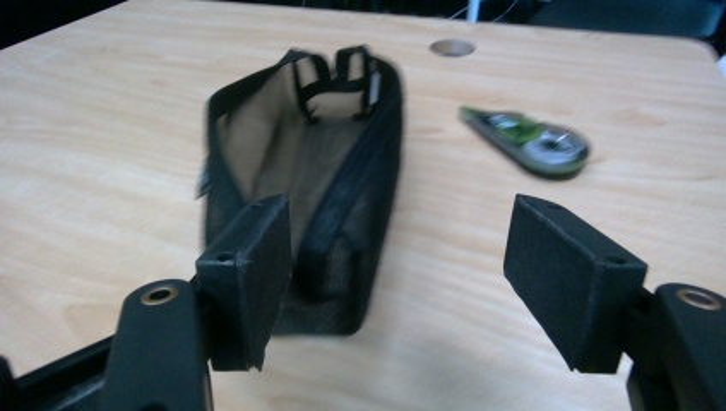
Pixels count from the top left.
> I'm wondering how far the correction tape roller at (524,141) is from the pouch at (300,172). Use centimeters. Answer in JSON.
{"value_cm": 16.1}
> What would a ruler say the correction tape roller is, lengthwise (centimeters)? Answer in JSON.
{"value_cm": 9.2}
